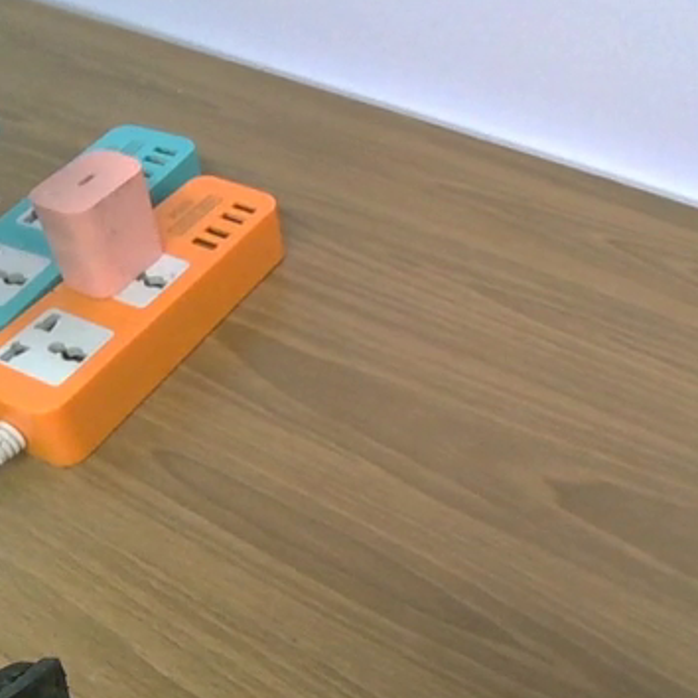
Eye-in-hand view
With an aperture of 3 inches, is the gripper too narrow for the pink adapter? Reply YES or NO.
NO.
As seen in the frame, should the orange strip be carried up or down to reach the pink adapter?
up
